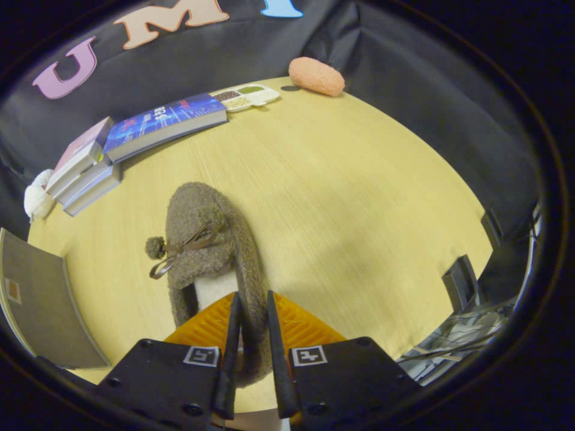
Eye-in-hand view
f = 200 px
### Relative to the pale wooden table near <350, 197>, how far back does the spot at <360, 125> sit? Reply in plain English.
Looks like 10.5 cm.

### Relative to the square black-and-white marker tag near <200, 355>, how far back does the spot at <107, 170> sit? Reply in plain English.
Looks like 18.7 cm.

### Relative to the fuzzy brown slipper near <207, 239>, how far back does the blue book near <164, 123> sit? Reply in plain English.
Looks like 13.4 cm.

### Relative to the spot at <191, 206>, how far back does the spot at <386, 248> sit? Reply in plain English.
Looks like 4.3 cm.

### What's the camera depth reading for the spot at <103, 170>? Reply in plain English.
23.6 cm from the camera.

